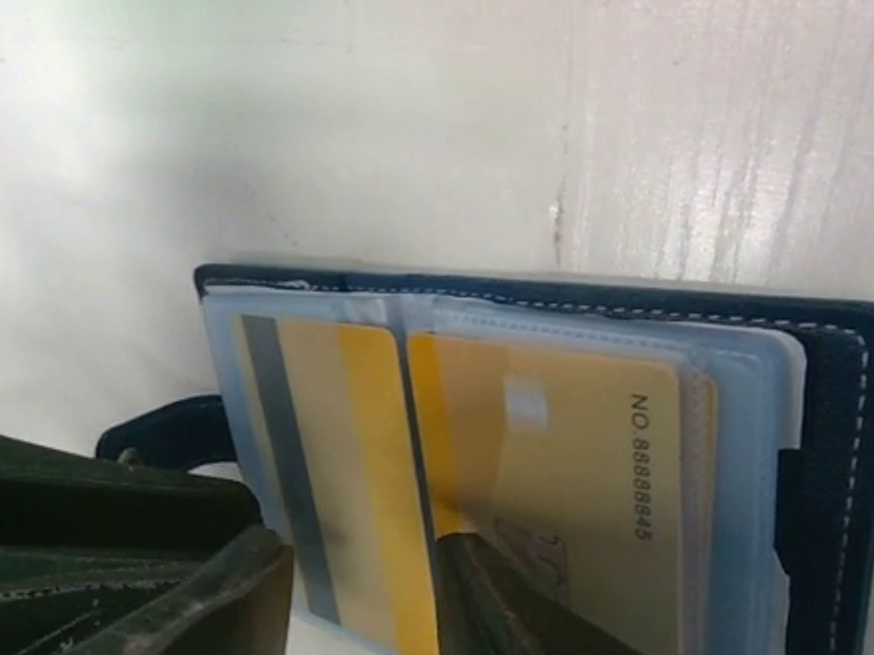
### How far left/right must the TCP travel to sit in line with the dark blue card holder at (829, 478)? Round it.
Taken left-right from the claw, the dark blue card holder at (829, 478) is located 6 centimetres right.

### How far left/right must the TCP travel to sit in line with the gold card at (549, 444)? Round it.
Taken left-right from the claw, the gold card at (549, 444) is located 3 centimetres right.

